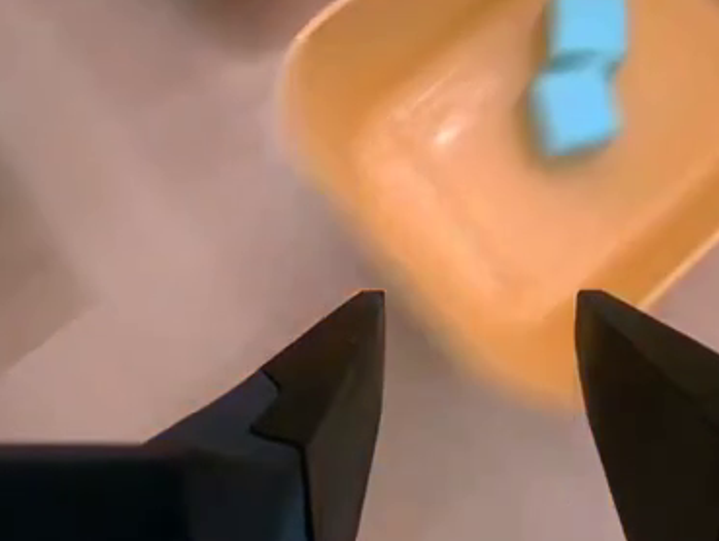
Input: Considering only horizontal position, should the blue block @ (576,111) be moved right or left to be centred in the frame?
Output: Left
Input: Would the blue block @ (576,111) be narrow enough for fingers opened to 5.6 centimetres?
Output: Yes
